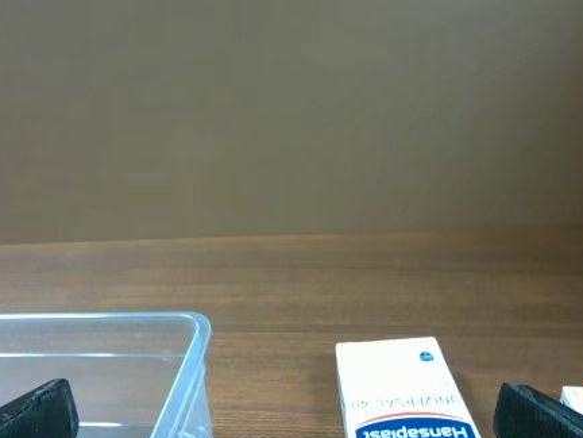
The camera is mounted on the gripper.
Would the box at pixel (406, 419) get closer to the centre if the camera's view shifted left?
no
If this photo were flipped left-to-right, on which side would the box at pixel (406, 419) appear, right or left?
left
